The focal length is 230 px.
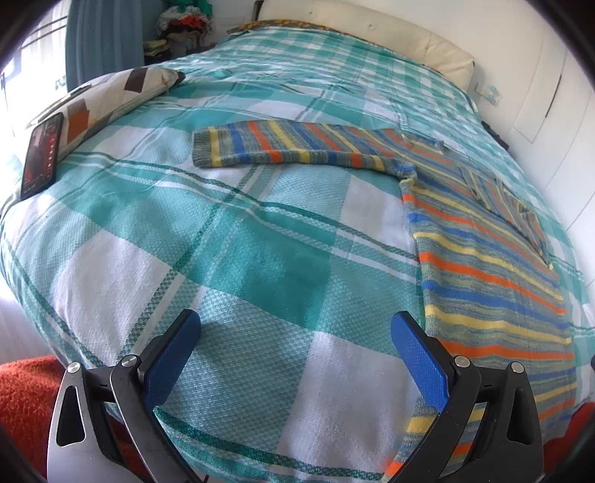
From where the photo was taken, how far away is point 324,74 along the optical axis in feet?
2.009

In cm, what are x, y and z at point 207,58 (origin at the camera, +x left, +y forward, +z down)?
(37.7, 69.1, -82.0)

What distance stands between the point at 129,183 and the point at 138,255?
0.098 meters

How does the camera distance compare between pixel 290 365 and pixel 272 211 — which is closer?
pixel 290 365

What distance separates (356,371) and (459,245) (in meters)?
0.164

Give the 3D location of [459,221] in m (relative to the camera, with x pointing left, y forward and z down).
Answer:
(-0.183, 0.205, -0.028)

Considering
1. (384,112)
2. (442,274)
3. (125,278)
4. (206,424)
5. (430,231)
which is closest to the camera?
(206,424)

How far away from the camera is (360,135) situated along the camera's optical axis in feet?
0.959

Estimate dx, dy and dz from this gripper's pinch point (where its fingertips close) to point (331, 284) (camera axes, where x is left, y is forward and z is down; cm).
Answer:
(-2.3, 0.7, -1.2)

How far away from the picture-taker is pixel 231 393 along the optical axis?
0.089 metres

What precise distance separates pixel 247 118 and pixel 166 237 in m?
0.212

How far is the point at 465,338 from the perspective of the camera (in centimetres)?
12.2

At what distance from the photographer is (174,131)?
0.763ft

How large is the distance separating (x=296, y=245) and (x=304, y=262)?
0.56 inches

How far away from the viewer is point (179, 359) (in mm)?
77

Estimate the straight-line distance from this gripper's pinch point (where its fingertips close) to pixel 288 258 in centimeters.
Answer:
3.1

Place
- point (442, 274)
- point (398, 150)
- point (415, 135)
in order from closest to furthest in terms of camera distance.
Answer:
point (442, 274) → point (398, 150) → point (415, 135)

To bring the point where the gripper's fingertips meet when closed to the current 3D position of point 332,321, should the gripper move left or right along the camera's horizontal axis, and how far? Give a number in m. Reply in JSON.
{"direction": "right", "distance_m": 0.022}

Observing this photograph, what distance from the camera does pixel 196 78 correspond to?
414 millimetres

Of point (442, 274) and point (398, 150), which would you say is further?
point (398, 150)

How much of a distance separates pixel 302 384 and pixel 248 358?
0.096 ft

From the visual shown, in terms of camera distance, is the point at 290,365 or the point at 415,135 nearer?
the point at 290,365

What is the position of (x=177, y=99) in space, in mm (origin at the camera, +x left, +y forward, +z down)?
(220, 326, -279)

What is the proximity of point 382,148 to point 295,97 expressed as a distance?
18.9cm

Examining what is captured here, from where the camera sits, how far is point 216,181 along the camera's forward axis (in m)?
0.182

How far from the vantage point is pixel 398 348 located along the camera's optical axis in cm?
9.7

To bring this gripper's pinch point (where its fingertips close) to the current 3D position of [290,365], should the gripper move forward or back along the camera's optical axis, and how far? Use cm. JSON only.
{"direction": "back", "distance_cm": 2.8}
